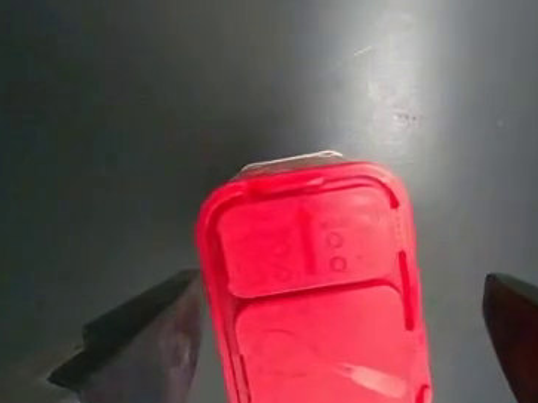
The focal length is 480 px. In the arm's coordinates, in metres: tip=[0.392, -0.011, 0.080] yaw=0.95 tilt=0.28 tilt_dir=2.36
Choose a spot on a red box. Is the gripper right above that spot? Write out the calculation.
Red box: pixel (313, 323)
Going straight down, the gripper lands at: (350, 292)
Offset right in the image: about -0.009 m
Offset up in the image: about -0.005 m
Image right, in the arm's axes = (cos(yaw), sin(yaw)) = (cos(0.95), sin(0.95)) = (0.582, 0.813)
Image up, in the arm's axes = (-sin(yaw), cos(yaw)) = (-0.813, 0.582)
Move = offset right * image right + offset up * image up = -0.009 * (0.582, 0.813) + (-0.005) * (-0.813, 0.582) = (-0.001, -0.010) m
Target = tip + move = (0.392, -0.011) + (-0.001, -0.010) = (0.391, -0.021) m
Distance to move = sqrt((-0.001)^2 + (-0.010)^2) = 0.010 m
Lined up (within 0.02 m)? 0.010 < 0.02, so yes
